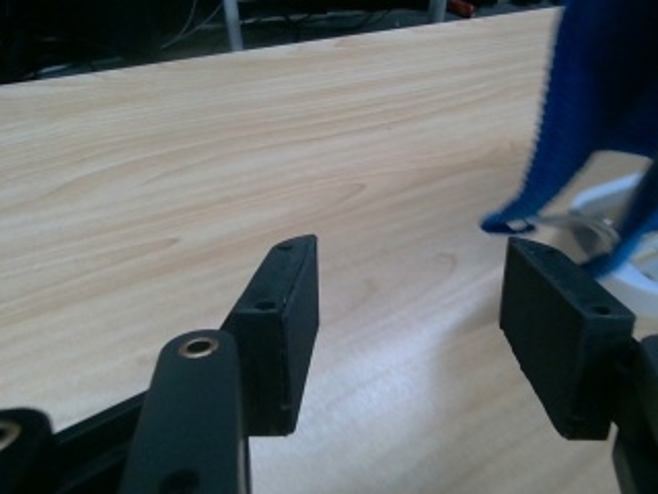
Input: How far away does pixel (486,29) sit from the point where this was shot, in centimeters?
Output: about 38.3 cm
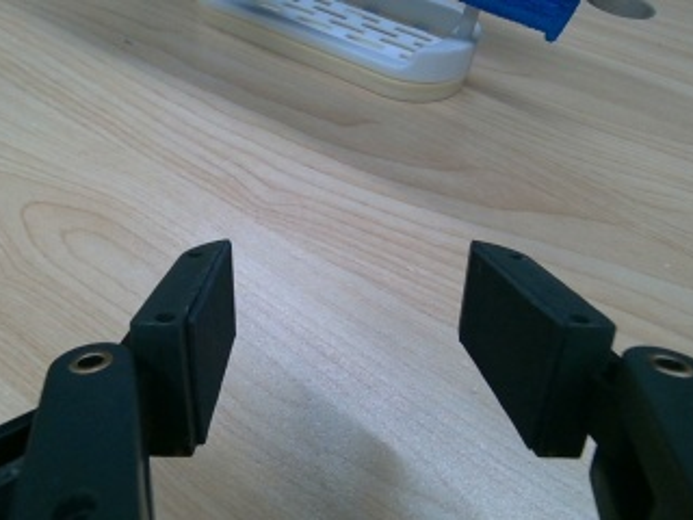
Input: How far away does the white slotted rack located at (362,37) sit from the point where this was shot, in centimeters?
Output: about 23.7 cm
